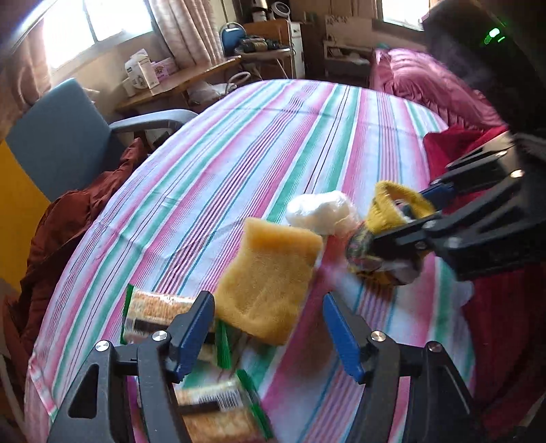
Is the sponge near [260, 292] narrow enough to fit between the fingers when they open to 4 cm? no
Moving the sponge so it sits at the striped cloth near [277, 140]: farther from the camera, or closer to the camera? farther
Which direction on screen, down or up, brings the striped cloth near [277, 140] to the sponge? down
